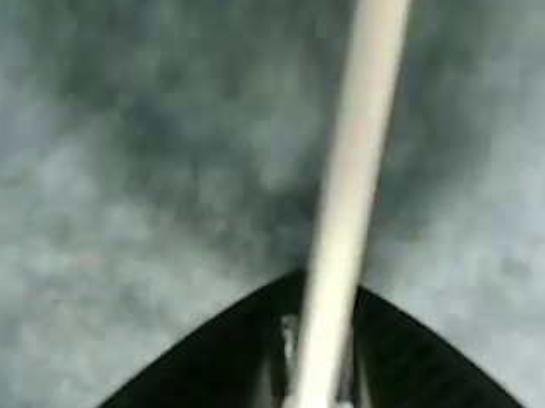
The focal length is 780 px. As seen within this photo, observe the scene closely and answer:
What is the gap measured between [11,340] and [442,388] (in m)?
0.08

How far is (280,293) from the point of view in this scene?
4.57 inches

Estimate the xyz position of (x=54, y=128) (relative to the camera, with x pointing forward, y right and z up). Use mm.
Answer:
(119, -32, 11)

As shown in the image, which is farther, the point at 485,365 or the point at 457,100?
the point at 485,365

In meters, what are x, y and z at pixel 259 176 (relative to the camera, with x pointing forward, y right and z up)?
(0.117, -0.002, 0.004)

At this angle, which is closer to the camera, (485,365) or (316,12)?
(316,12)

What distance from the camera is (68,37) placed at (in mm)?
110

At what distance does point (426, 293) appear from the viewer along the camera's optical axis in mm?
123

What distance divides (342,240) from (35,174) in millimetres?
51

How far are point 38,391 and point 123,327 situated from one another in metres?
0.03

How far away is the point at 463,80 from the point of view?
3.94 inches

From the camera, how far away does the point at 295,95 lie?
0.351 feet

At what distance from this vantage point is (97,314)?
14.1 centimetres

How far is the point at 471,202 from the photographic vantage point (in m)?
0.11

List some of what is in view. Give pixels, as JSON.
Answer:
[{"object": "chopstick", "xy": [369, 81]}]

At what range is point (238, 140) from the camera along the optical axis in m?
0.11

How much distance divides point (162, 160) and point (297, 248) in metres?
0.03

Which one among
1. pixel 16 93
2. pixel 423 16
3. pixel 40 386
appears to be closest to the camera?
pixel 423 16
